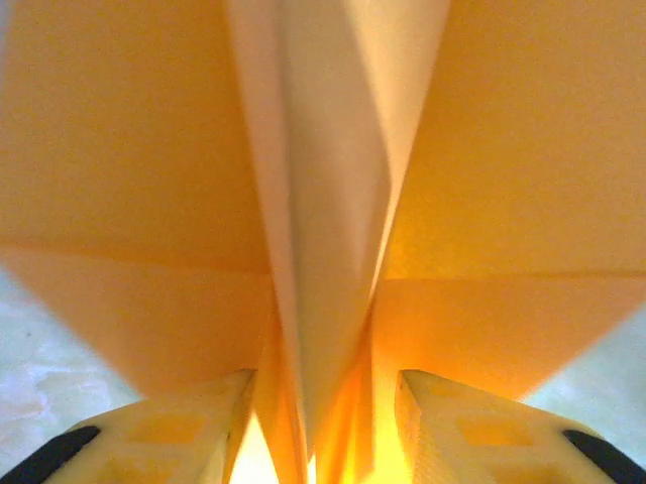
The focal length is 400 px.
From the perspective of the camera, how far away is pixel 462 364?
10.6 cm

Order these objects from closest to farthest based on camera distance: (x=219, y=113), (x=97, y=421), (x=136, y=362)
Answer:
1. (x=97, y=421)
2. (x=219, y=113)
3. (x=136, y=362)

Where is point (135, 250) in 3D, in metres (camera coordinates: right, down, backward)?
(-0.047, 0.002, -0.100)

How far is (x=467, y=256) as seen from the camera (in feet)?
0.317

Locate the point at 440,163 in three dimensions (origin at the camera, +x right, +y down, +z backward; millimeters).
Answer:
(27, -18, -90)

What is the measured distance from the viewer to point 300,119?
0.086 metres

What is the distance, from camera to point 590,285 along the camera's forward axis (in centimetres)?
9.8

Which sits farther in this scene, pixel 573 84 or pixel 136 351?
pixel 136 351

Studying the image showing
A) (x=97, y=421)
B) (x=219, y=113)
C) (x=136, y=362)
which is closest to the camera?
(x=97, y=421)

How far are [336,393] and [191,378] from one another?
41mm

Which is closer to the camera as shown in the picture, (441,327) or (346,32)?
(346,32)

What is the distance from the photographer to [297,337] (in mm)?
104

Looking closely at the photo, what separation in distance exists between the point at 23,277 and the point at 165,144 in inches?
2.09

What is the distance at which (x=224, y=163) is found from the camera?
9.2cm

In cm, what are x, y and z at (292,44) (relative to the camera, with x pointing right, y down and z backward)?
(-0.6, -4.1, -8.1)

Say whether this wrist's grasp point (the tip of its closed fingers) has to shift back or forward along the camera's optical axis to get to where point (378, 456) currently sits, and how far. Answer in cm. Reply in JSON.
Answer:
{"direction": "forward", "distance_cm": 1.8}

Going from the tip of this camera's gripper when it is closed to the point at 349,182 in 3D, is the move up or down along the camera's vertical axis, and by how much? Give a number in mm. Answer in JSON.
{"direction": "up", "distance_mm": 43}

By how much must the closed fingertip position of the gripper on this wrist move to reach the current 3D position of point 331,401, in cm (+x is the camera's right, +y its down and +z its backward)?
(0.1, 1.4, -1.3)

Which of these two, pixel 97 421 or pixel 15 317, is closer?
pixel 97 421

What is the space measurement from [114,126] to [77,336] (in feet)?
0.191

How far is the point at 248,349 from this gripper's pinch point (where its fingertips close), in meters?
0.024

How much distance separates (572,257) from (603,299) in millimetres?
15

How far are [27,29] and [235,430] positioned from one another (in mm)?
92

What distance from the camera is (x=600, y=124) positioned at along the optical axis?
0.086m

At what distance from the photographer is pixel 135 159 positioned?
0.093 meters

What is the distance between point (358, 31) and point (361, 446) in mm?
106

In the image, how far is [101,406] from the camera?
115mm
